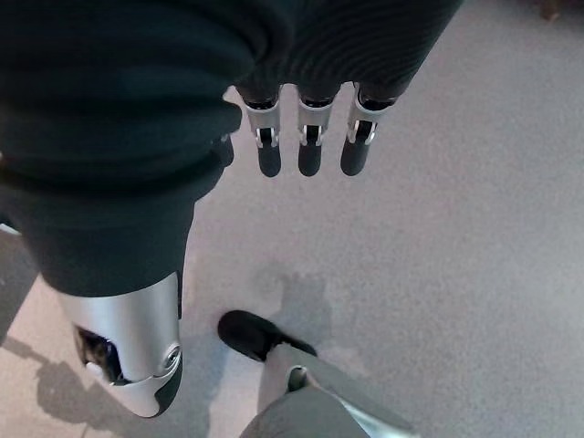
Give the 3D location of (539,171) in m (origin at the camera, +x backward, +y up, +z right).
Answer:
(-0.599, 0.128, 0.544)

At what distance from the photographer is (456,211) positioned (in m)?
0.584

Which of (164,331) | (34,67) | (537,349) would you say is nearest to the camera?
(34,67)

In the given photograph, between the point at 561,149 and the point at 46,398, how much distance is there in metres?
1.147

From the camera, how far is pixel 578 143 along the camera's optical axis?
0.612 m

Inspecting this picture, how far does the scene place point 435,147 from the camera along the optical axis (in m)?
0.627

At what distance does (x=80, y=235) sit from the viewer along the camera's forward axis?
72 millimetres

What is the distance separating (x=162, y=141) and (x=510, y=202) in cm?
71.8

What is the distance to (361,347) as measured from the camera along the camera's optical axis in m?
0.521

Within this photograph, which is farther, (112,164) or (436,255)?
(436,255)

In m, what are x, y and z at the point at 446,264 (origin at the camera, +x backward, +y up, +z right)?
(-0.556, -0.061, 0.323)

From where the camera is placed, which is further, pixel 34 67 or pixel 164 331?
pixel 164 331

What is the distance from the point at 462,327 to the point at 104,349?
591 millimetres

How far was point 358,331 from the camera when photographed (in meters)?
0.529

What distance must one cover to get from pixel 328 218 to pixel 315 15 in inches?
21.07

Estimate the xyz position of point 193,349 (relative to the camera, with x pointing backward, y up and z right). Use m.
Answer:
(-0.541, -0.221, -0.159)

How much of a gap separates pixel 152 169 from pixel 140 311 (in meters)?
0.054

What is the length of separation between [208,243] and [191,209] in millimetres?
524

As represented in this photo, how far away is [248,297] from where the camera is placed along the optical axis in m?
0.558

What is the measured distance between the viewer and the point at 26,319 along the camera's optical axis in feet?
1.849

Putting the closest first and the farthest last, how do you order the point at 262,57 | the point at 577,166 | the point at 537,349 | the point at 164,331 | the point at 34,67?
1. the point at 34,67
2. the point at 262,57
3. the point at 164,331
4. the point at 537,349
5. the point at 577,166

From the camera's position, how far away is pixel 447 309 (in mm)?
532

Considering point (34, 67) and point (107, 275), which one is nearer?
point (34, 67)
